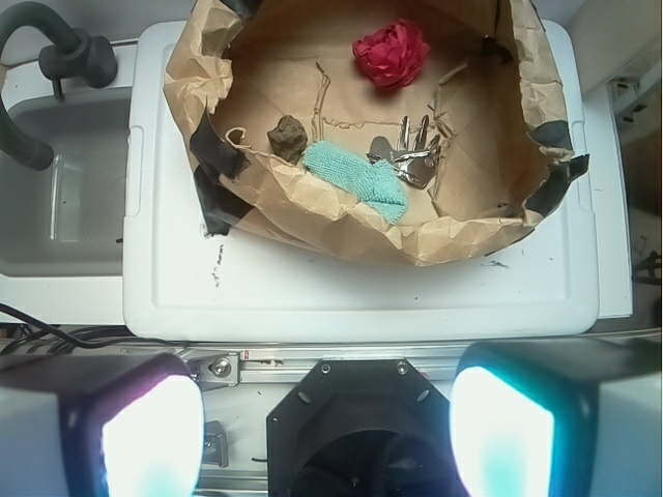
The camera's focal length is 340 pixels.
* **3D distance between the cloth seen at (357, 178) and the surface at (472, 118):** 125 millimeters
